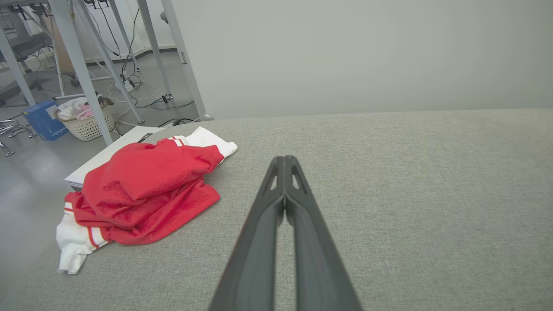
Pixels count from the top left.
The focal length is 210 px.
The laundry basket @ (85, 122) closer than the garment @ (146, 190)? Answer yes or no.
No.
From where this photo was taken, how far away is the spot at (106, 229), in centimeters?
Roughly 24.9cm from the viewpoint.
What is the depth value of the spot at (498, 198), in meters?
Around 0.243m.
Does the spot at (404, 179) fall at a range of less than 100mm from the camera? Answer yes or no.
No.
